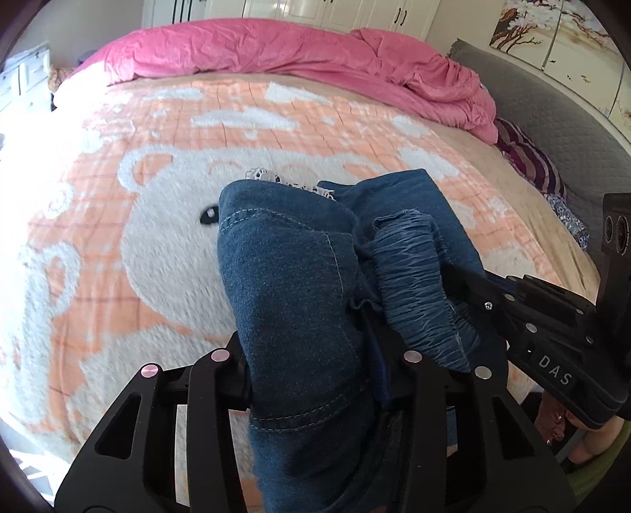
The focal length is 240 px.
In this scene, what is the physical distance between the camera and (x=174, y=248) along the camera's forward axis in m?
0.18

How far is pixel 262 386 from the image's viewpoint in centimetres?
7.3

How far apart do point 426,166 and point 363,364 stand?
0.41 m

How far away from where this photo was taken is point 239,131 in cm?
32.0

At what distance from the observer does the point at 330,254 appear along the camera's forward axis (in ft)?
0.36

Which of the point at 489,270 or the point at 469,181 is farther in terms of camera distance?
the point at 469,181

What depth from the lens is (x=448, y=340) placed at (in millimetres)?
93

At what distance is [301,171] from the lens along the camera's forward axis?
28.8 cm

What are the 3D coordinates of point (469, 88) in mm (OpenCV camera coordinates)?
(609, -640, 647)

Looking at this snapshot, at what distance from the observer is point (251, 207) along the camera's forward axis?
128mm

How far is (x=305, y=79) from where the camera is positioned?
619 mm

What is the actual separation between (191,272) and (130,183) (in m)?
0.15

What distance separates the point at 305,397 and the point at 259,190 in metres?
0.11

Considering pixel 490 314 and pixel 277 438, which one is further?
pixel 490 314

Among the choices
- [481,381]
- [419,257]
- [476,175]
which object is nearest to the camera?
[481,381]

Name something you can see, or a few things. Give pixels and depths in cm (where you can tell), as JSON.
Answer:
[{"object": "striped pillow", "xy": [528, 161]}, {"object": "gathered elastic waistband", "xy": [414, 276], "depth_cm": 11.2}, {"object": "rumpled pink duvet", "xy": [276, 51], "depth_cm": 55.7}]

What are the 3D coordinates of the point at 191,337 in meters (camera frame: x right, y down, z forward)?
(-0.085, 0.059, 0.143)

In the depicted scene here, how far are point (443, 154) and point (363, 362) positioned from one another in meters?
0.53
